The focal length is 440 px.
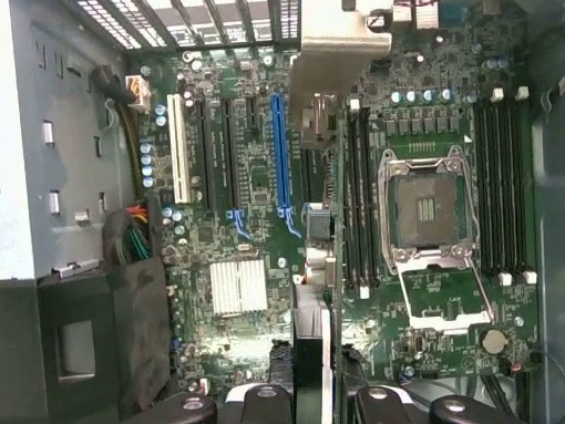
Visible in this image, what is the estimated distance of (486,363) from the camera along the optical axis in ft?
1.177

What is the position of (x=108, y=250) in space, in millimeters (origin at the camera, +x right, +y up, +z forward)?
(-117, -26, 295)

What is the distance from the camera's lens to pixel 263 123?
0.360 meters

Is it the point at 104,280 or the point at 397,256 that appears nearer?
the point at 104,280

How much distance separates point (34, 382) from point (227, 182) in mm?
195

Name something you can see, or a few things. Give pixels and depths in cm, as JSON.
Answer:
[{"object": "gpu", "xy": [315, 341], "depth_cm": 13.1}]

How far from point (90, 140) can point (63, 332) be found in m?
0.129

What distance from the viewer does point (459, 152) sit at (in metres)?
0.355

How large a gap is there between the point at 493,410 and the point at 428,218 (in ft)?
0.900

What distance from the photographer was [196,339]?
1.192ft

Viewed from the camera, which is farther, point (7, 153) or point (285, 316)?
point (285, 316)

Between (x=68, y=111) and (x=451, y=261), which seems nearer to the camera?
(x=68, y=111)

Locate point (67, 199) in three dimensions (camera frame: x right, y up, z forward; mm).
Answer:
(-126, 7, 258)

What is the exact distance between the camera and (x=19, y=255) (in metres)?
0.218

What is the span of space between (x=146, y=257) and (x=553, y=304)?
1.059 ft

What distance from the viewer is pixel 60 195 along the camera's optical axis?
0.250 metres

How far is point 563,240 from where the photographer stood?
0.320 metres

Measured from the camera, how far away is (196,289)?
0.363 meters
